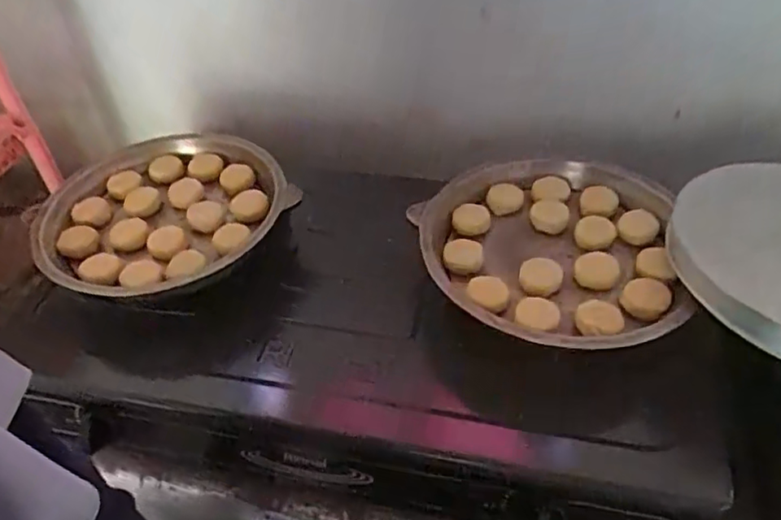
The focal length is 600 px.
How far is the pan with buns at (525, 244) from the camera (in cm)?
58.7
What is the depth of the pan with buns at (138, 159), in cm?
66.1
